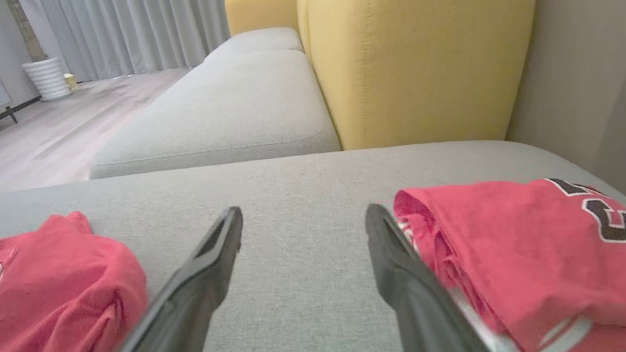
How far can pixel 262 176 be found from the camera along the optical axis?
42.1 centimetres

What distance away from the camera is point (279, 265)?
10.68 inches

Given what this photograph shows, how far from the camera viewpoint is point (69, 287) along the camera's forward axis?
19.5cm

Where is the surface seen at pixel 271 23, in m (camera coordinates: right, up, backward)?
(-0.364, 1.327, -2.704)

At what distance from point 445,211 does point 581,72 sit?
417 mm

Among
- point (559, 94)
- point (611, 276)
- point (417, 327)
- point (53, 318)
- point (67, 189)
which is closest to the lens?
point (417, 327)

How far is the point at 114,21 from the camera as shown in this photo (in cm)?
337.8

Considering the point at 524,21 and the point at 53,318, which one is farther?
the point at 524,21

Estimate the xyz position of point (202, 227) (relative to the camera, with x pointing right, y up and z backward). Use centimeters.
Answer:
(-12.0, -5.6, -32.3)

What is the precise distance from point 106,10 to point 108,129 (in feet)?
7.55

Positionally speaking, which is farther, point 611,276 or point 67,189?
point 67,189

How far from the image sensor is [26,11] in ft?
9.42

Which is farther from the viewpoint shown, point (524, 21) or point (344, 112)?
point (344, 112)

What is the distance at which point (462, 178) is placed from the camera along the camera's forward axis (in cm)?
38.2

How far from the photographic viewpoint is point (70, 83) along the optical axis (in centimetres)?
314.1

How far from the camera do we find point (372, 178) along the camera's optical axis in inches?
15.36

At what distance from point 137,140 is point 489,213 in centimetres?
69.6

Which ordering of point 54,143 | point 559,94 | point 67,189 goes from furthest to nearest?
1. point 54,143
2. point 559,94
3. point 67,189

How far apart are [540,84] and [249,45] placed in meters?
1.62

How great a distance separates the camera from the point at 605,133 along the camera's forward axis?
0.44 metres

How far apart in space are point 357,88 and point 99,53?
4131mm

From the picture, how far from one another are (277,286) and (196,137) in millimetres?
498

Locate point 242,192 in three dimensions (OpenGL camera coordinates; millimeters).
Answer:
(-89, -21, -383)
